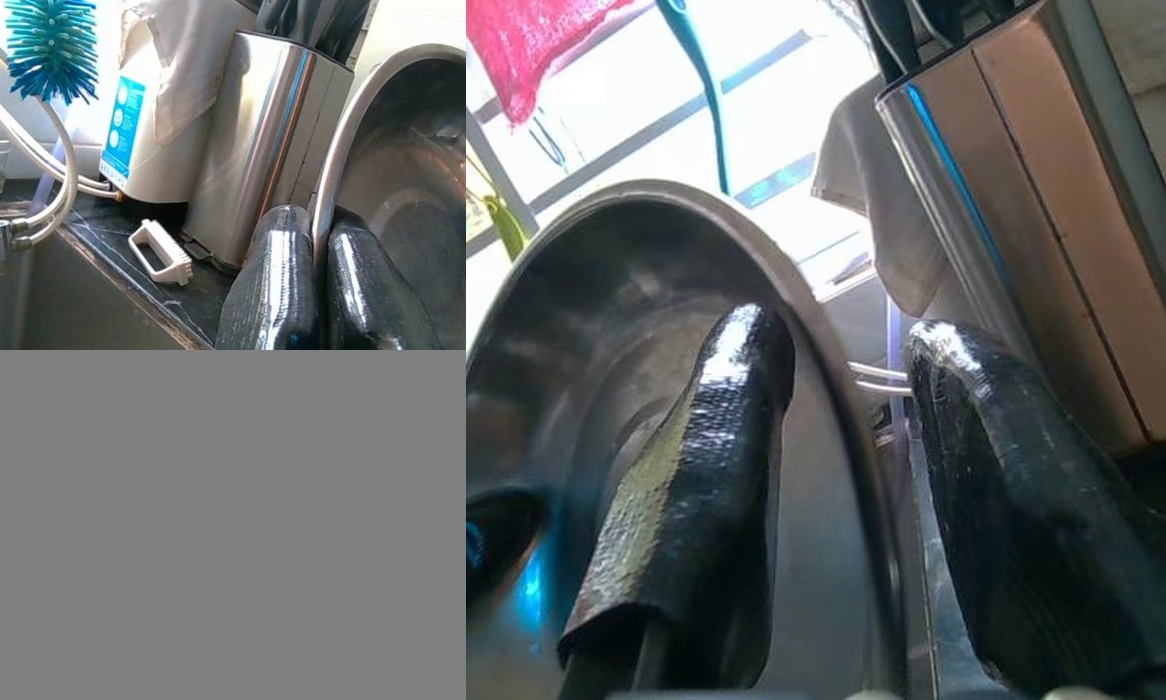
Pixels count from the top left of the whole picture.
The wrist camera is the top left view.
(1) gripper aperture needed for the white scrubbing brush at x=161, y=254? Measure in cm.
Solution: 3.5
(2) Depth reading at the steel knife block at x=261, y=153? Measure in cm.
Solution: 34.4
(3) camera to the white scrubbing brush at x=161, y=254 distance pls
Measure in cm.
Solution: 33.1
